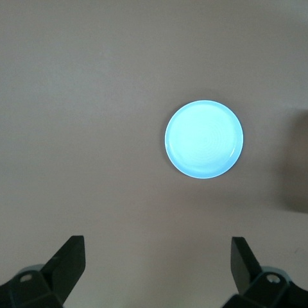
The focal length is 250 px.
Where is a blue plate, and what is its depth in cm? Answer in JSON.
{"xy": [203, 138], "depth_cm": 59.8}
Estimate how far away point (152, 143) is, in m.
0.605
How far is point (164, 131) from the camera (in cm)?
60.2
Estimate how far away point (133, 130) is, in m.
0.600
